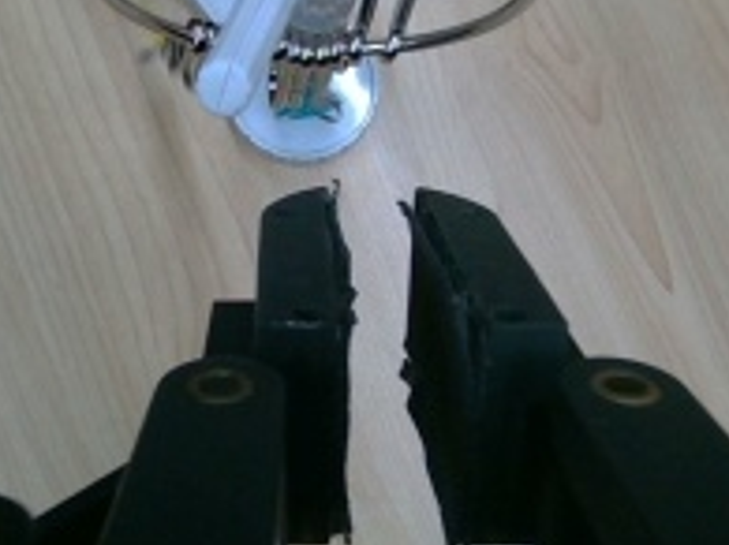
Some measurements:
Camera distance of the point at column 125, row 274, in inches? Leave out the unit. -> 12.0
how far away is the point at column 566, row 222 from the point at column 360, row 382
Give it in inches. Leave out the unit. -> 4.0
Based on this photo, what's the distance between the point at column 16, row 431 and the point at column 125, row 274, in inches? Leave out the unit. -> 2.8
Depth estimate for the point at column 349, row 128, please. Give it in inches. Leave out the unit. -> 11.9
